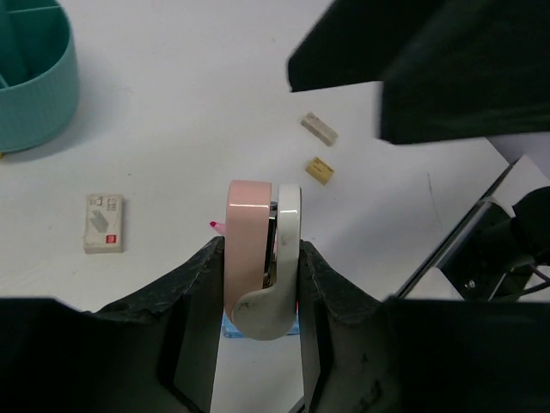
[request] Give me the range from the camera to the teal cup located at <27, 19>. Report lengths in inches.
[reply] It's 11.2 inches away.
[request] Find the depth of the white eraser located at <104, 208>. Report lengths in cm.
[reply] 31.1 centimetres.
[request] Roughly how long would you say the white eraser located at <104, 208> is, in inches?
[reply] About 2.2 inches.
